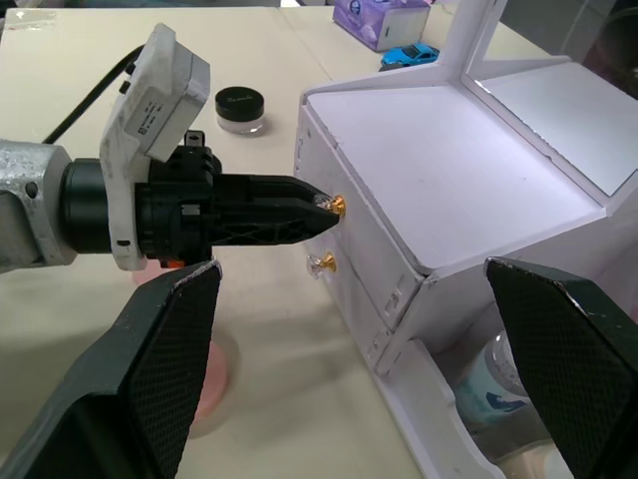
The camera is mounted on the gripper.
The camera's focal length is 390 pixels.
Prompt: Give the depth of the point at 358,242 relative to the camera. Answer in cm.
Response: Roughly 22.9cm.

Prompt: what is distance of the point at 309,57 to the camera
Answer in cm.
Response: Roughly 55.5cm.

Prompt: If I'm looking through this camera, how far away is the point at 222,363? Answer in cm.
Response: Roughly 24.7cm.

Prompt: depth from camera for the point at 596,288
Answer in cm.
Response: Roughly 7.4cm.

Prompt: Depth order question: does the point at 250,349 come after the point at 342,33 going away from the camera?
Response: No.

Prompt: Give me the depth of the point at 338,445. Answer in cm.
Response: Roughly 23.4cm.

